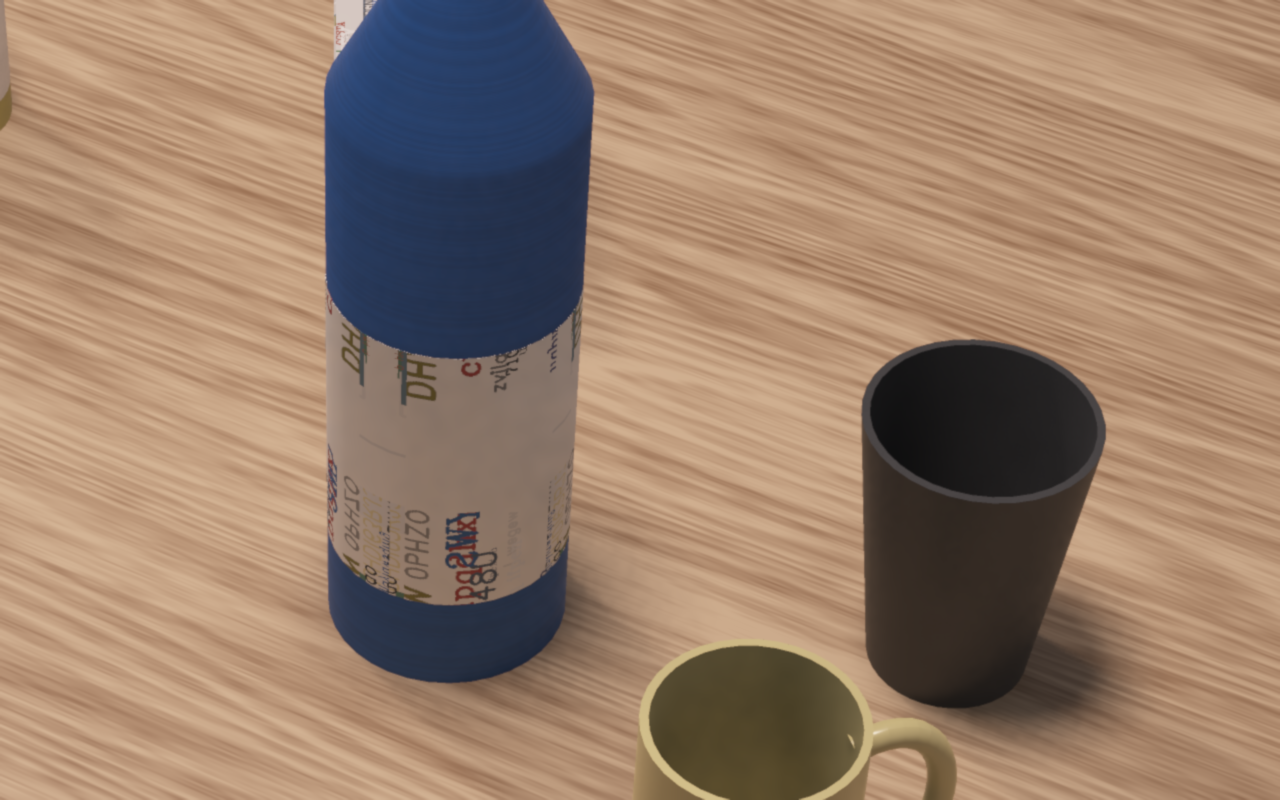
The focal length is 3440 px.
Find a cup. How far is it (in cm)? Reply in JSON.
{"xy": [957, 549], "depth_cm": 117.9}
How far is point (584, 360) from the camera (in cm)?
137.8
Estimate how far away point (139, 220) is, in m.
1.429
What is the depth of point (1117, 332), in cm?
140.9
